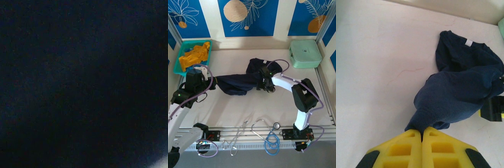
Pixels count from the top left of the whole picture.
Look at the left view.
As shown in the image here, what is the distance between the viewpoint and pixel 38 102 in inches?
4.50

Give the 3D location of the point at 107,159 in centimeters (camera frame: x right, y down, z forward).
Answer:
(0.9, 2.8, 10.9)

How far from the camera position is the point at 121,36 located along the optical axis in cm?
10.5

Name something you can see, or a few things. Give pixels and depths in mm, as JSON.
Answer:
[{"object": "navy cloth", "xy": [75, 51], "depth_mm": 110}]

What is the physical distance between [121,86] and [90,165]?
32 mm

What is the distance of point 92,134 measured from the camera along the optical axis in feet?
0.361

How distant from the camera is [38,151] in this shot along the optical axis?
114 millimetres

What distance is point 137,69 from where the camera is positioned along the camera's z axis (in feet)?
0.341

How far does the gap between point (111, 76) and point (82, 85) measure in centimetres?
1.1

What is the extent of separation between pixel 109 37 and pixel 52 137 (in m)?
0.042

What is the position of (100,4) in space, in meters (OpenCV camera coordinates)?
(0.006, -0.027, 0.106)

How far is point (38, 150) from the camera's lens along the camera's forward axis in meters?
0.114

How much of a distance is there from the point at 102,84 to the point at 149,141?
0.027 m

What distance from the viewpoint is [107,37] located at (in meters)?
0.106

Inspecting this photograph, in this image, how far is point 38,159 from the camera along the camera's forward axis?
114 millimetres
